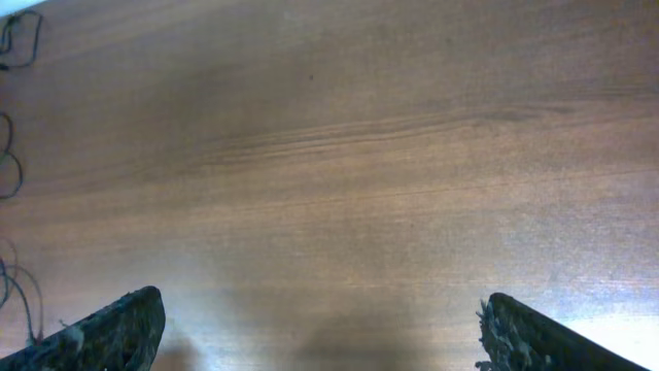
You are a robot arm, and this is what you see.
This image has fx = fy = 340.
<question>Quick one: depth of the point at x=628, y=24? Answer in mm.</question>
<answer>371 mm.</answer>
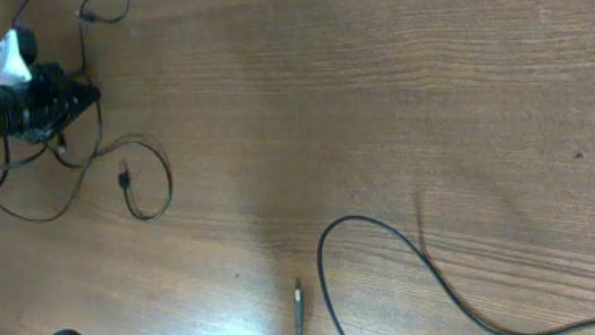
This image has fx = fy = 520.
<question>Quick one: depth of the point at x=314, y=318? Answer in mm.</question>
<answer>527 mm.</answer>
